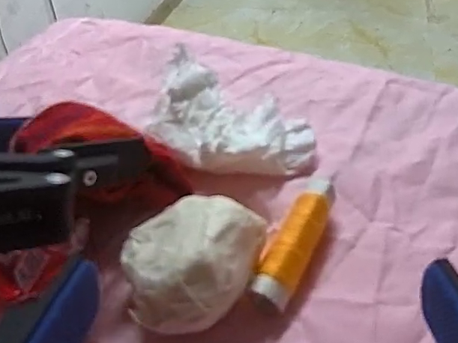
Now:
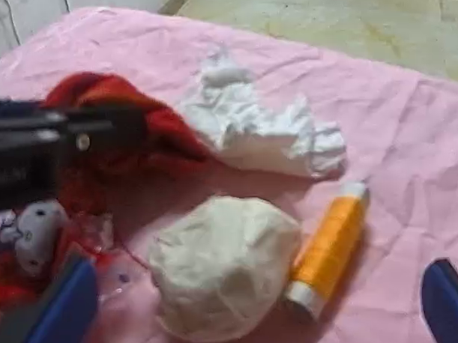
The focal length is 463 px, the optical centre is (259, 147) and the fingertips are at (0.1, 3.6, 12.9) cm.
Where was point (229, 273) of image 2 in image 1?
[191, 265]
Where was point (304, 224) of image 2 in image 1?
[274, 220]
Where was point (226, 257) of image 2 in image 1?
[189, 250]
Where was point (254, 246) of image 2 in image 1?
[216, 239]
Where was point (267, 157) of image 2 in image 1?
[240, 158]
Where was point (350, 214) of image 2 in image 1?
[313, 210]
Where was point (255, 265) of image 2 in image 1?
[217, 257]
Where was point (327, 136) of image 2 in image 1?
[296, 135]
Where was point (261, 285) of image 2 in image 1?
[222, 277]
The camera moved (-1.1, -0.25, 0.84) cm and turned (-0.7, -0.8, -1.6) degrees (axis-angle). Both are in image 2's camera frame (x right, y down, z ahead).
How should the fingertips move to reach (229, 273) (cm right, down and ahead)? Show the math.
Match in image 1: (191, 265)
Lens distortion: small
Without the rotation = (191, 265) rotated by (0.7, 0.8, 1.6) degrees = (195, 257)
Shift in x = 195 - 229 = -34 px
Pixels from centre = 195 - 259 = -64 px
Depth = (focal length × move right - pixels from centre × move ahead) / shift = (463 × (-1.1) - (-64) × 0.84) / (-34) = (-509.3 - (-53.76)) / (-34) = -455.54 / (-34) = 13.4 cm
Right of the camera ≈ -0.9 cm
Down from the camera ≈ 3.8 cm
From the fingertips = (right, down, depth) - fingertips = (-0.9, 3.8, 13.4) - (0.1, 3.6, 12.9) = (-1.0, 0.2, 0.5) cm
If I closed now, would that point be between the fingertips? yes
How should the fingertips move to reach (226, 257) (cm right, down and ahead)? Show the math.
Match in image 1: (189, 250)
Lens distortion: small
Without the rotation = (189, 250) rotated by (0.7, 0.8, 1.6) degrees = (193, 242)
Shift in x = 193 - 226 = -33 px
Pixels from centre = 193 - 259 = -66 px
Depth = (focal length × move right - pixels from centre × move ahead) / shift = (463 × (-1.1) - (-66) × 0.84) / (-33) = (-509.3 - (-55.44)) / (-33) = -453.86 / (-33) = 13.8 cm
Right of the camera = (x - centre x) × depth / focal length = (226 - 259) × 13.8 / 463 = -1.0 cm
Down from the camera = (y - centre y) × depth / focal length = (257 - 147) × 13.8 / 463 = 3.3 cm
From the fingertips = (right, down, depth) - fingertips = (-1.0, 3.3, 13.8) - (0.1, 3.6, 12.9) = (-1.1, -0.3, 0.9) cm
If I closed now, would that point be between the fingertips? maybe
